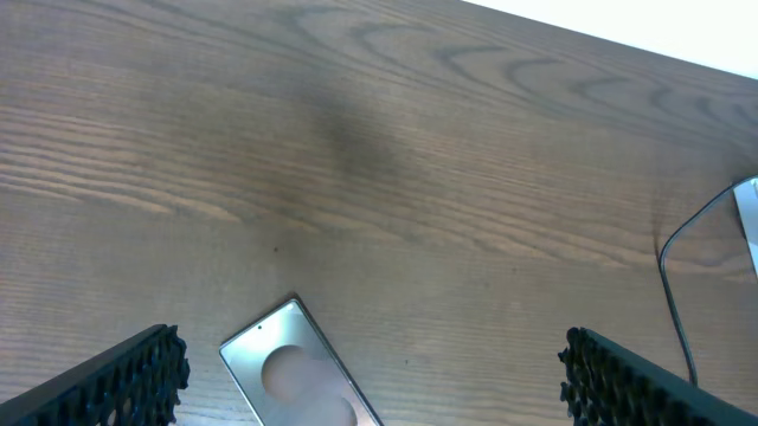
The phone at (x=296, y=383) sits 27.0 cm from the gripper's fingertips.
